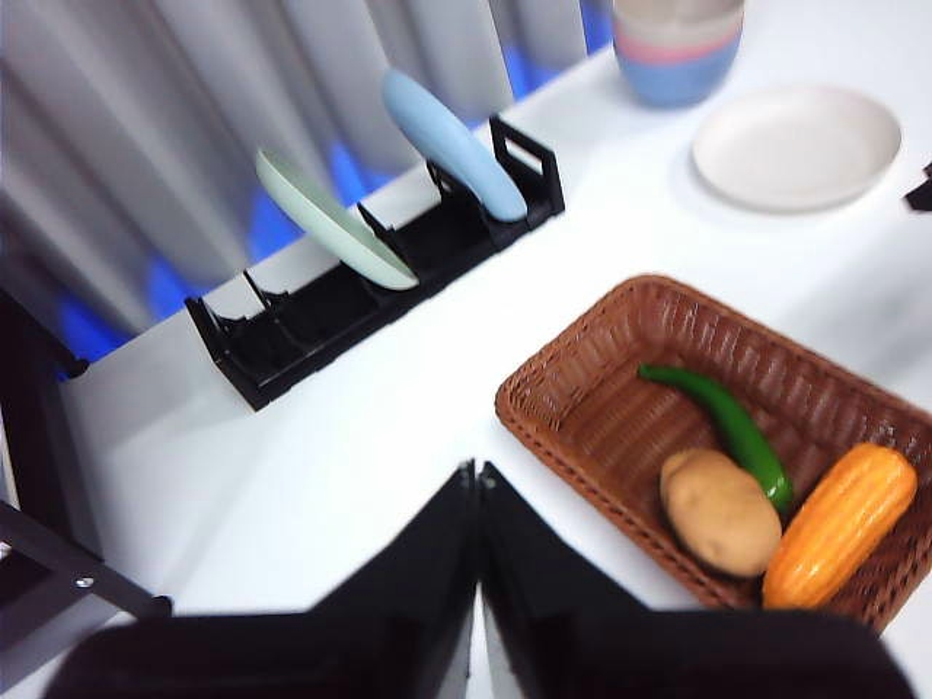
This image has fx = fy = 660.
the potato width, estimated	9 centimeters
front-most of the cucumber, the corn	the corn
larger camera distance the potato or the pale green plate at (337,223)	the pale green plate
closest between the flat white plate at (795,144) and the light blue plate at (450,141)	the light blue plate
